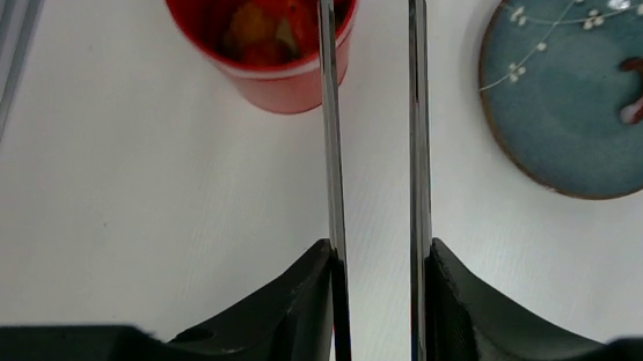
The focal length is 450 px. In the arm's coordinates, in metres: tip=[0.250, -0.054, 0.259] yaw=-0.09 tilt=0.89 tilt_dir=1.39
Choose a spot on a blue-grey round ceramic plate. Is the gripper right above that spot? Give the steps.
Blue-grey round ceramic plate: at (593, 74)
Where the gripper would land: (349, 218)
Gap right in the picture ≈ 0.220 m
Gap up in the picture ≈ 0.129 m
Picture right, in the arm's axes = (cos(yaw), sin(yaw)) = (cos(-0.09), sin(-0.09)) = (0.996, -0.090)
Picture up, in the arm's axes = (-sin(yaw), cos(yaw)) = (0.090, 0.996)
Move = gap right × picture right + gap up × picture up = 0.220 × (0.996, -0.090) + 0.129 × (0.090, 0.996) = (0.231, 0.109) m
New position = tip + move = (0.250, -0.054) + (0.231, 0.109) = (0.481, 0.055) m
Distance to move = √(0.231² + 0.109²) = 0.255 m
Lined up (within 0.02 m)? 0.255 ≥ 0.02, so no
